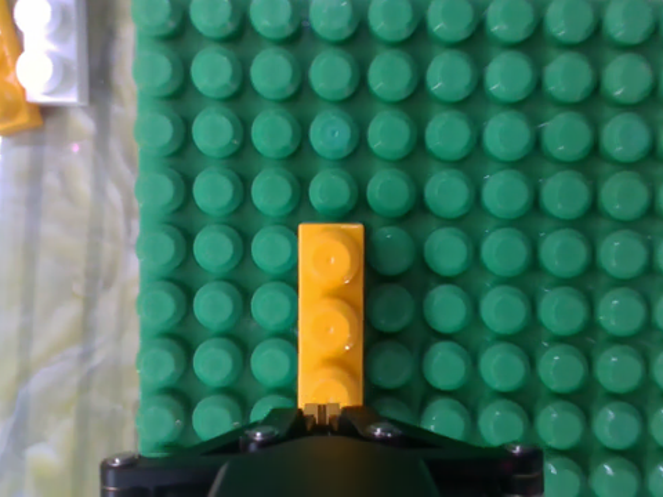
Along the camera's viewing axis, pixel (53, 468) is 16.0 in out.
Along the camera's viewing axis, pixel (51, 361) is 15.9 in out.
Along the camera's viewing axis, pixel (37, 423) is 15.9 in out.
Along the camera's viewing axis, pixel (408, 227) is 13.4 in out.
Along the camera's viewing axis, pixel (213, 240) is 13.2 in out.
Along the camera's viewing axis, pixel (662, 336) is 13.5 in out.
